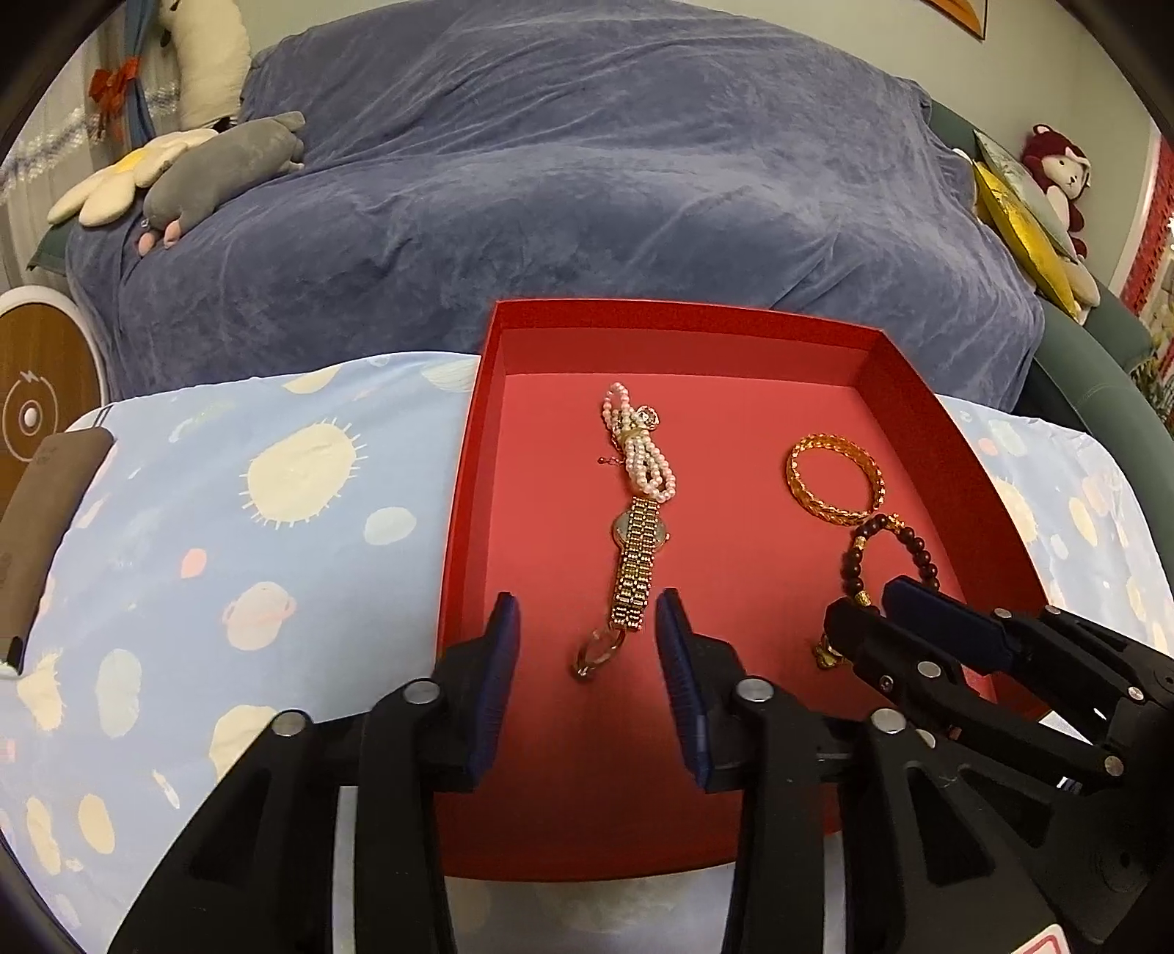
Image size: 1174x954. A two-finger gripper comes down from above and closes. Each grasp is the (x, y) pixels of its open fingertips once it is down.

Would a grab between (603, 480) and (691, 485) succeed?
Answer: Yes

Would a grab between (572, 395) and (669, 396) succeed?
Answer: No

